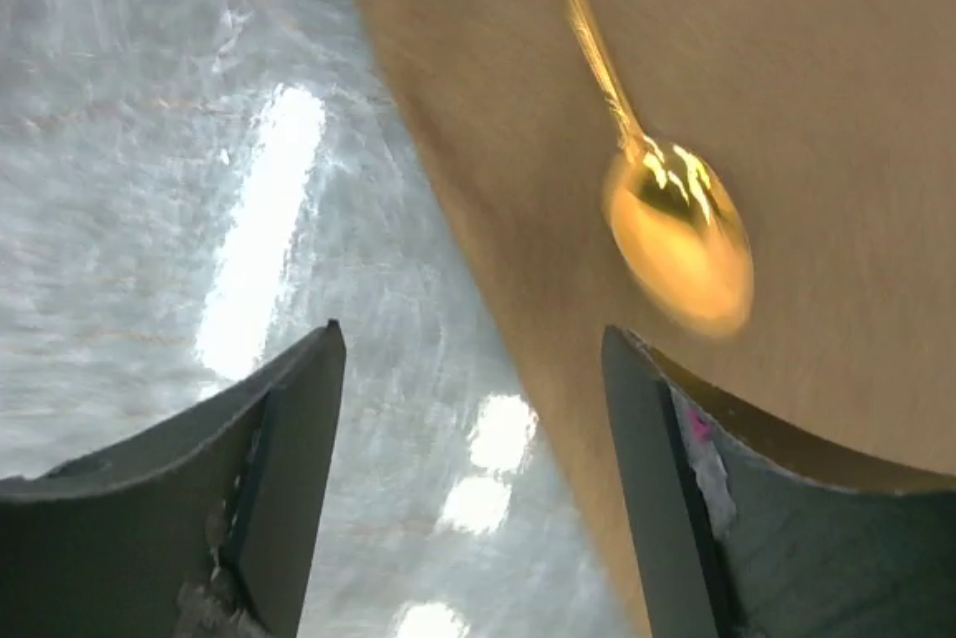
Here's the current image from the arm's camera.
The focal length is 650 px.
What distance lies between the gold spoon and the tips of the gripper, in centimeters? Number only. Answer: 10.1
